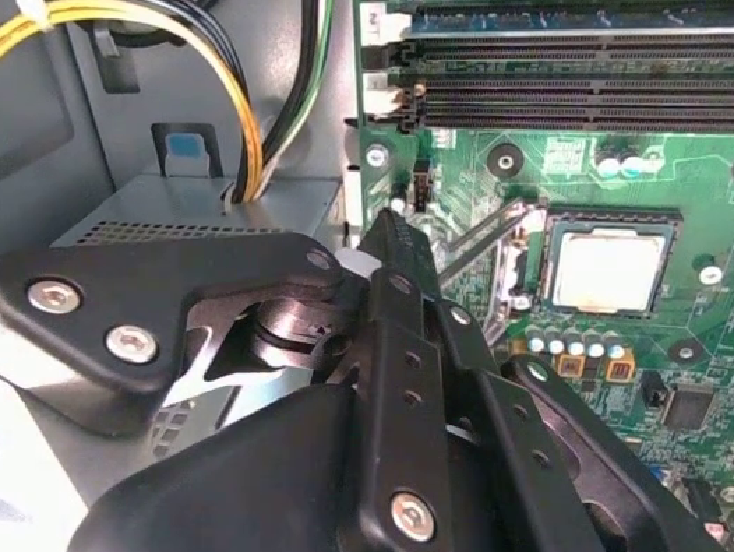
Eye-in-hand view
**Question:** What distance separates the spot at [517, 340] from the camera? Answer in a sentence.
**Answer:** The spot at [517, 340] sits about 224 millimetres away.

**Question:** The spot at [96, 329] or the spot at [101, 118], which one's closer? Answer in a sentence.
**Answer:** The spot at [96, 329] is in front.

**Question:** How far off is the spot at [96, 329] from the spot at [496, 324]? Tell me briefly.
**Answer:** Straight line: 171 millimetres.

**Question:** How far from the camera would you say the spot at [151, 3] is? Tell me briefly.
**Answer:** Maybe 129 millimetres.

